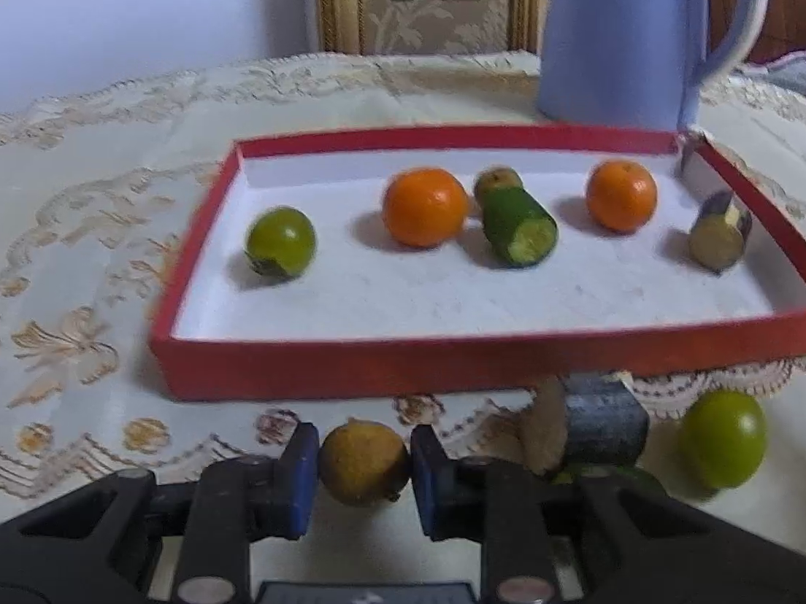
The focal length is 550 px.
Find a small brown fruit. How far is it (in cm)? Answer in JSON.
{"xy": [363, 463], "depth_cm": 13.3}
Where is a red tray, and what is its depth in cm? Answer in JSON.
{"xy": [493, 365], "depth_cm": 19.5}
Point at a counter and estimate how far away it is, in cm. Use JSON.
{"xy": [19, 252], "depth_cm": 30.9}
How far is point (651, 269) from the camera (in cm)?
26.5
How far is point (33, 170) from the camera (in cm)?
41.7
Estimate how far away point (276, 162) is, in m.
0.34
